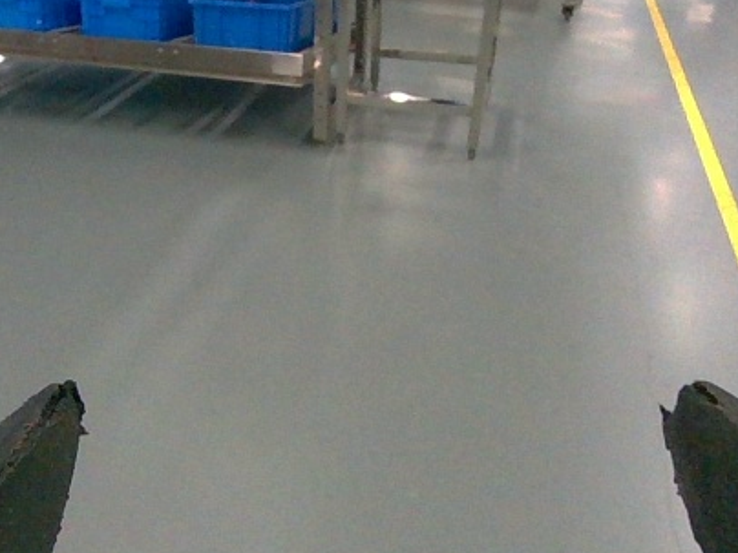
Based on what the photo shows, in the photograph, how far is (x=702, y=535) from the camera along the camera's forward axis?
0.310 ft

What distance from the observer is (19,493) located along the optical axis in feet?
0.26

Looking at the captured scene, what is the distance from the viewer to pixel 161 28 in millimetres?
2430

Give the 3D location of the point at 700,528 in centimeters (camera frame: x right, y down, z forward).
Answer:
(4.0, 3.1, 9.5)

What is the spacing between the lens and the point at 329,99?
8.301 feet

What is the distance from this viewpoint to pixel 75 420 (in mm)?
98

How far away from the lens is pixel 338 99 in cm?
254.2

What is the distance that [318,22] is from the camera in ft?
7.77

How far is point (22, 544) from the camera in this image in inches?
3.21

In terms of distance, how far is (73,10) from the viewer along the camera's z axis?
2.59 metres
